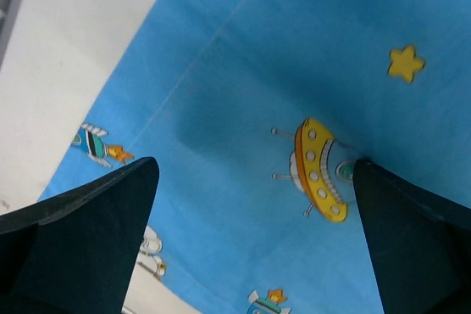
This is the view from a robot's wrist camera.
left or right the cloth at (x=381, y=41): Right.
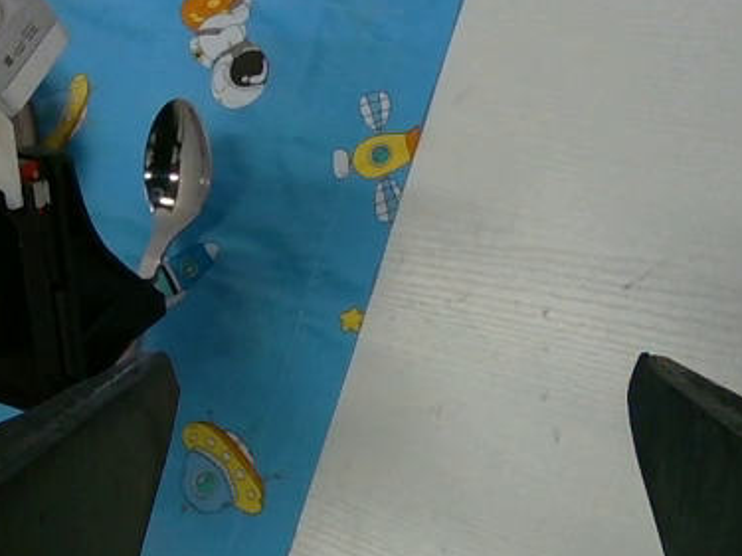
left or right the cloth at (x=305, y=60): Left.
